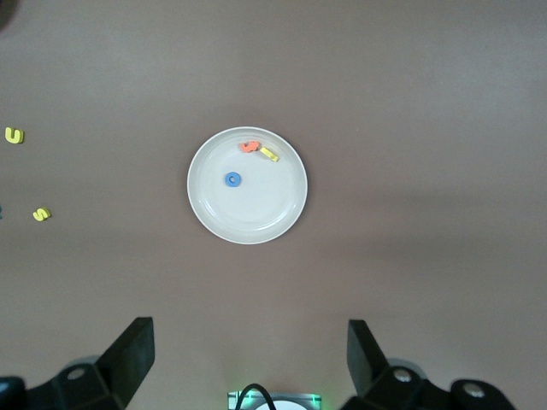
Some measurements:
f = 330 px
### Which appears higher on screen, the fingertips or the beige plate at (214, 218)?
the beige plate at (214, 218)

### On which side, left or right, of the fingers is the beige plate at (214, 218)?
left

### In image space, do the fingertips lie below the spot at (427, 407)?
no

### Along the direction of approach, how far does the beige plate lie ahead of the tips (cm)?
41.8

